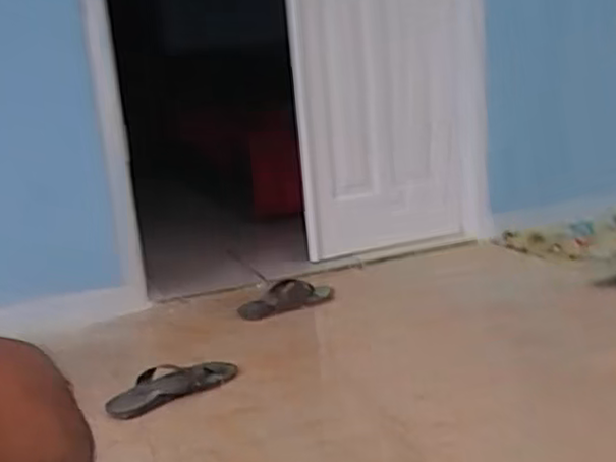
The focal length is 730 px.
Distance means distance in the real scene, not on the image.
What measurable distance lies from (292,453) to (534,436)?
0.395 m

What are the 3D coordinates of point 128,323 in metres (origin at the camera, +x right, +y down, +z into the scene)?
(-0.470, 0.242, 1.877)

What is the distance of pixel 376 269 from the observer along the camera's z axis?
2221mm

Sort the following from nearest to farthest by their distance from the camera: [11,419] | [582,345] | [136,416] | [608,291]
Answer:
[11,419], [136,416], [582,345], [608,291]

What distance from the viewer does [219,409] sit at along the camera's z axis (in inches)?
54.18

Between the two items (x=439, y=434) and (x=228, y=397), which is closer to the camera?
(x=439, y=434)

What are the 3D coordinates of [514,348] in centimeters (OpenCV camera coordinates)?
(44.5, 25.5, 160.4)

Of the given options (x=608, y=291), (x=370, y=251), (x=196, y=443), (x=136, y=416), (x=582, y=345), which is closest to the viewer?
(x=196, y=443)

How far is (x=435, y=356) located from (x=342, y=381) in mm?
213

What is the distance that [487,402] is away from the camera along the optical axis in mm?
1354

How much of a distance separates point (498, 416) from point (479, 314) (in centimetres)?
52.2

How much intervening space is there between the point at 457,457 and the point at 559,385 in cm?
34.7

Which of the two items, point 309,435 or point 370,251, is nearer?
point 309,435

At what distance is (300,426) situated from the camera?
1.303 metres

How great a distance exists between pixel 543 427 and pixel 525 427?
2.8 centimetres

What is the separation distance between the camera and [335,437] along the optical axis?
1271mm

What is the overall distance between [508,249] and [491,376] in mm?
893

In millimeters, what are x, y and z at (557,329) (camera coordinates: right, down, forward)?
(555, 221, 1667)

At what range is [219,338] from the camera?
1.848 metres

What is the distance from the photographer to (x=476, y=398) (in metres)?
1.370

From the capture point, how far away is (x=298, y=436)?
1.277m

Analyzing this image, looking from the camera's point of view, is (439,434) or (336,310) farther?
(336,310)

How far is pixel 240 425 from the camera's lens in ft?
4.260
